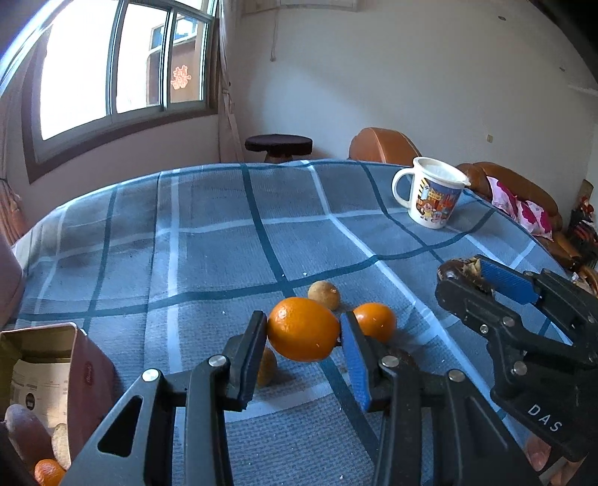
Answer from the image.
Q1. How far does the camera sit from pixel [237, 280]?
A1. 20.8 cm.

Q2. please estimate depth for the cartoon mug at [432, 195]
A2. 29.6 cm.

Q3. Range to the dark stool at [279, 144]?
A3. 180.1 cm.

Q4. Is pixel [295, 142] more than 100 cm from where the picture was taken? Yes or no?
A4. Yes.

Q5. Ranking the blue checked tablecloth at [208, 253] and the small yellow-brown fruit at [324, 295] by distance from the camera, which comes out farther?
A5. The blue checked tablecloth.

